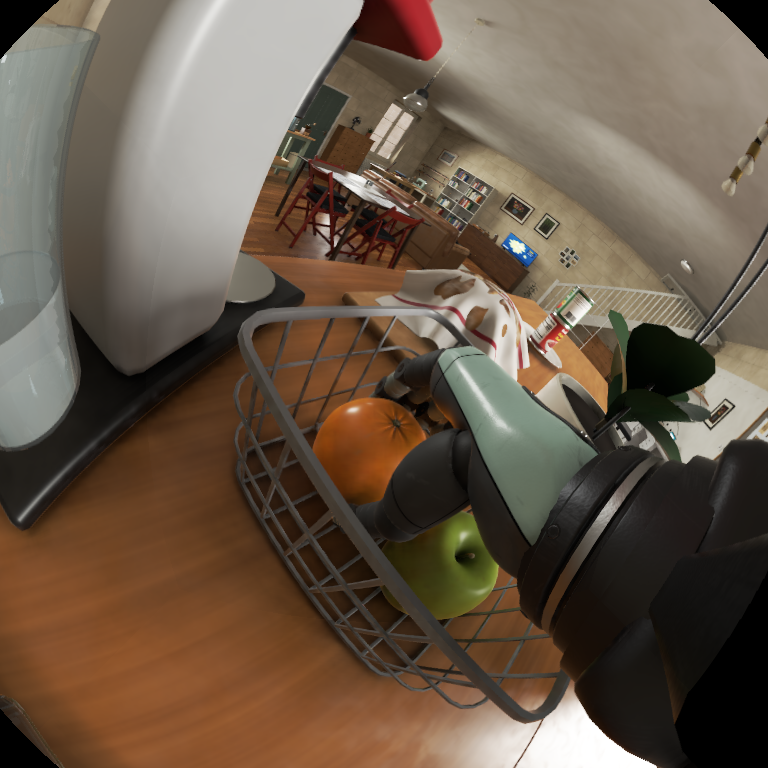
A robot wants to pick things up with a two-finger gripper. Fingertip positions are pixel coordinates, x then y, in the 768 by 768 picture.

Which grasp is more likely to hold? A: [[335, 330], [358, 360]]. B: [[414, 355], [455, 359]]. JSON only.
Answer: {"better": "A", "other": "off_balance"}

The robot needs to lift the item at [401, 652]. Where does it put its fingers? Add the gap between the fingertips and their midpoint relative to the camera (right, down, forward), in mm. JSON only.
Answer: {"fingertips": [[243, 534], [342, 486]], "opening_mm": 48, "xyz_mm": [-33, 48, 106]}

